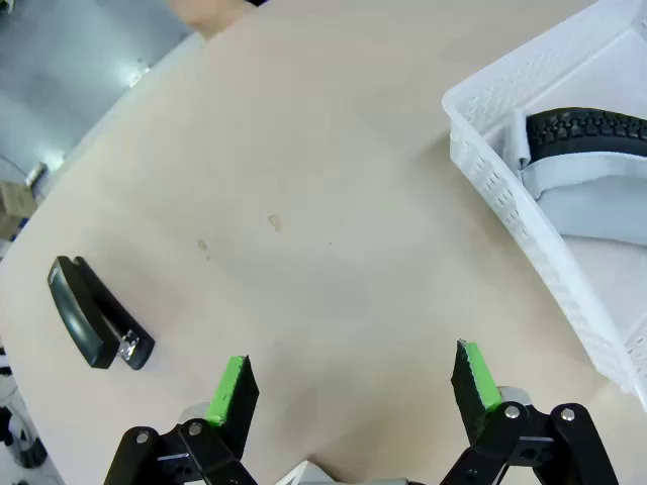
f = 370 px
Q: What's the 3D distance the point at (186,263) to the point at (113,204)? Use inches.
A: 3.5 in
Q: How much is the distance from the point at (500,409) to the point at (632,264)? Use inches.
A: 7.8 in
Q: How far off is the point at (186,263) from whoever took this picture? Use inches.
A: 10.3 in
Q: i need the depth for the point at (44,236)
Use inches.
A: 10.8 in
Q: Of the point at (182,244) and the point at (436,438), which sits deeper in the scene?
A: the point at (182,244)
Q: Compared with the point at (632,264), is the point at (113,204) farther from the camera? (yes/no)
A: yes
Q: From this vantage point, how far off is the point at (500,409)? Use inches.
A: 3.6 in
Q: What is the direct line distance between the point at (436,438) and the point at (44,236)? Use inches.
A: 14.3 in
